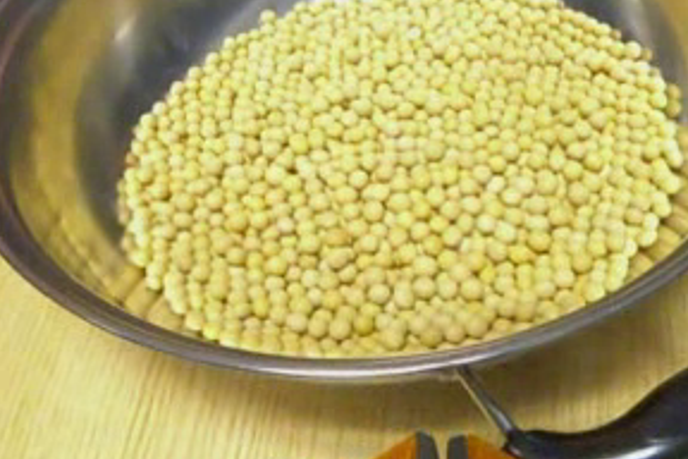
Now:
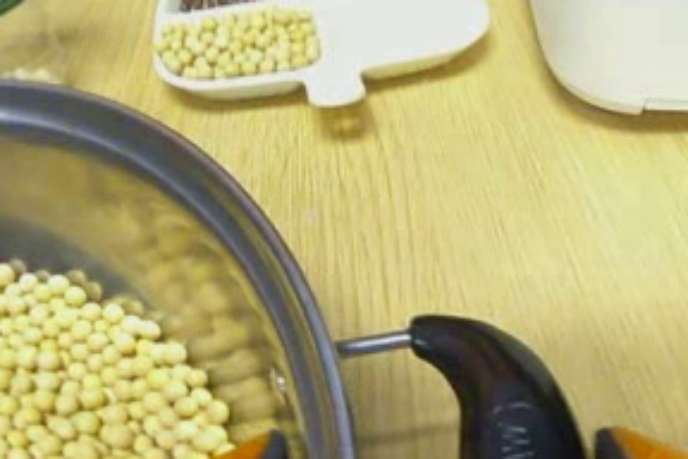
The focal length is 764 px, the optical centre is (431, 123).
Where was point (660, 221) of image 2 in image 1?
out of view
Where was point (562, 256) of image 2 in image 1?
out of view
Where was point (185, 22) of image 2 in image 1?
out of view
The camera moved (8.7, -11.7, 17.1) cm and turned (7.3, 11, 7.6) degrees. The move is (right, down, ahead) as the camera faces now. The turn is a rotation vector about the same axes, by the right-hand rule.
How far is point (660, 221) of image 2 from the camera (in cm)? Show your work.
Match in image 1: out of view, so can't triangulate
Depth ~ 25.3 cm
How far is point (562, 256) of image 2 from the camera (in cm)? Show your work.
Match in image 1: out of view, so can't triangulate
Depth ~ 24.1 cm
